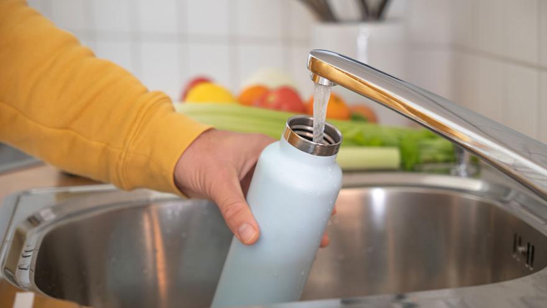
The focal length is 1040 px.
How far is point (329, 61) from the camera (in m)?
0.92
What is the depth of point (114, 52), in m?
2.12
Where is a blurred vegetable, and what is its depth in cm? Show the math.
Position in the image: (349, 129)
Opposite edges: (176, 107), (452, 152)
Size in the image = sqrt((452 - 176)^2 + (152 - 107)^2) = 280 px
Actual size ≈ 38.6 cm
Depth = focal length * actual size / size in the image = 1040 * 38.6 / 280 = 143.4 cm
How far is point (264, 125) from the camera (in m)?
1.43
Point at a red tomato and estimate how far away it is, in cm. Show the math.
Position in the image: (281, 100)
Opposite edges: (255, 101), (303, 103)
Size in the image = sqrt((303 - 255)^2 + (103 - 101)^2) = 48 px
Actual size ≈ 7.3 cm
Depth = focal length * actual size / size in the image = 1040 * 7.3 / 48 = 158.2 cm
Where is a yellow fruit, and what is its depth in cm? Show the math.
Position in the image: (209, 94)
Opposite edges: (188, 93), (235, 98)
Size in the image = sqrt((235 - 188)^2 + (98 - 93)^2) = 47 px
Actual size ≈ 7.6 cm
Depth = focal length * actual size / size in the image = 1040 * 7.6 / 47 = 168.2 cm
